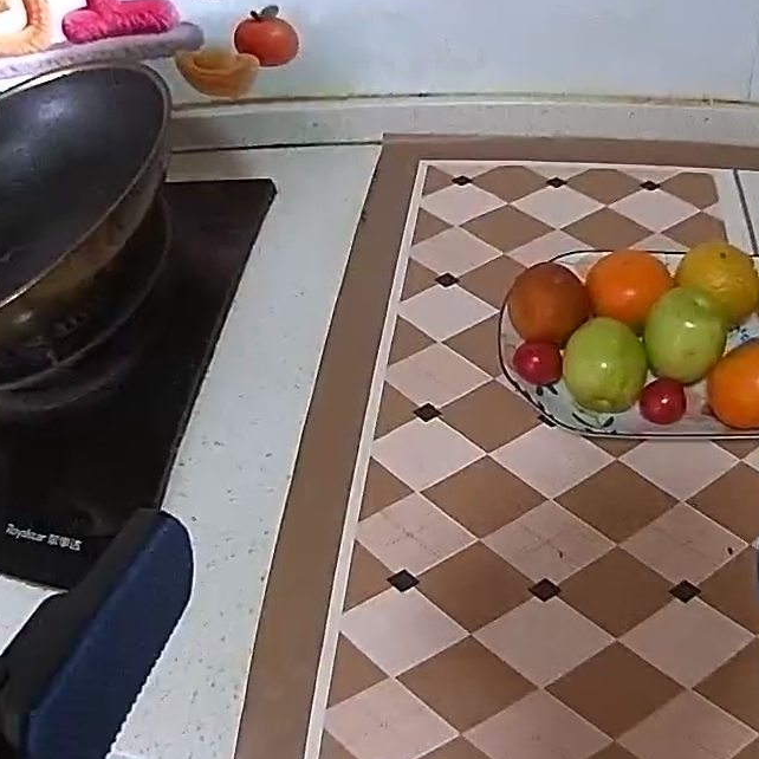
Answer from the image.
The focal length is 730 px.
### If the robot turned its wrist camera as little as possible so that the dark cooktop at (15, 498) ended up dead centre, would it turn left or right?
left

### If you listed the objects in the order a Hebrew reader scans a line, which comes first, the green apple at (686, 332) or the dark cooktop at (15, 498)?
the green apple

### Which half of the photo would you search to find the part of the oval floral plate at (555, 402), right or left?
right

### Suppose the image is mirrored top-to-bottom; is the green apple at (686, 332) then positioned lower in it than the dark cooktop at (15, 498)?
yes

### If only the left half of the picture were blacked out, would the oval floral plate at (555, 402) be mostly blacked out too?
no

